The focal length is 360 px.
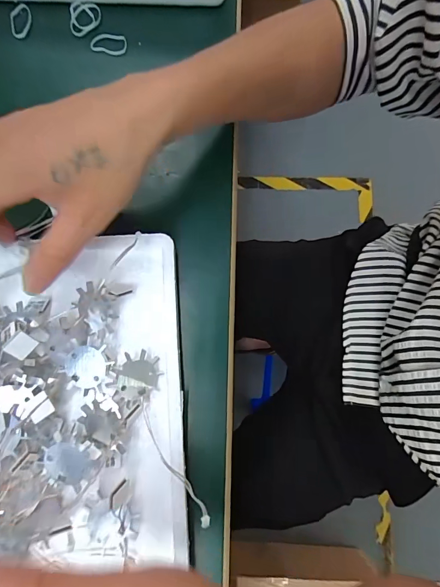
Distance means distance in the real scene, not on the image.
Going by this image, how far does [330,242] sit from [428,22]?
29.3cm

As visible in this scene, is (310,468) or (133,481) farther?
(310,468)

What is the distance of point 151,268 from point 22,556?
20.2 centimetres

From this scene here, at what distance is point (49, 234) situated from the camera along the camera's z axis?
0.209m

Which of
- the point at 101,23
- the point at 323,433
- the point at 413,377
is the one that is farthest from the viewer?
the point at 323,433

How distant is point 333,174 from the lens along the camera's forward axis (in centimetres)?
112.0

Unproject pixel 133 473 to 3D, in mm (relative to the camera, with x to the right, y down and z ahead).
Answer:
(-61, 126, 252)

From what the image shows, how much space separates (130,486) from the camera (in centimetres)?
25.0

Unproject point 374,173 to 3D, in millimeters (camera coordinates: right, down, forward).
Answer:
(470, -365, 1116)

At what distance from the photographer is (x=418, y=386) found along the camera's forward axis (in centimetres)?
30.1

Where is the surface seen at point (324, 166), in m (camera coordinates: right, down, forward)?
(0.314, -0.383, 1.097)

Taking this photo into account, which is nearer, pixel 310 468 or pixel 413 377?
pixel 413 377

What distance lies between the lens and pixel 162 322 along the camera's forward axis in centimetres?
27.5

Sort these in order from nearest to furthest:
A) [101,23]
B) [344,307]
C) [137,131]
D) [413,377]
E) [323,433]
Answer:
1. [137,131]
2. [413,377]
3. [101,23]
4. [344,307]
5. [323,433]

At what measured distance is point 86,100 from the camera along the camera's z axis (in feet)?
0.659

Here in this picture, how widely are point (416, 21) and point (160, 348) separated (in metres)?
0.290

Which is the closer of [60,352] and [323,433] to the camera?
[60,352]

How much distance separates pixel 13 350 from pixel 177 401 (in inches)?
4.41

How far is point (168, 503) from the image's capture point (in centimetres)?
25.2

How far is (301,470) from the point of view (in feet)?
1.581

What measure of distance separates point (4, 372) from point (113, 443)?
84 millimetres

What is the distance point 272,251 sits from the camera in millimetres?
517

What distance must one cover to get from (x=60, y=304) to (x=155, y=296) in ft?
0.238
